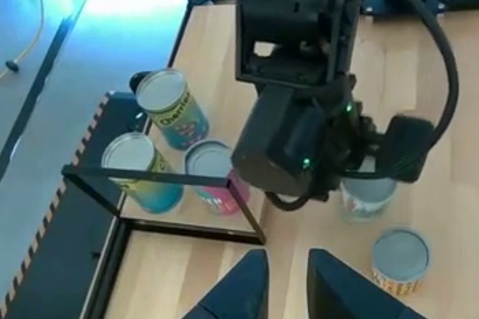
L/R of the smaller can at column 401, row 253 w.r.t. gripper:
Right
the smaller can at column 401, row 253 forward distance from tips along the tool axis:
34.3 centimetres
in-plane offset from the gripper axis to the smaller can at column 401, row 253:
16.5 centimetres right, then 17.9 centimetres down
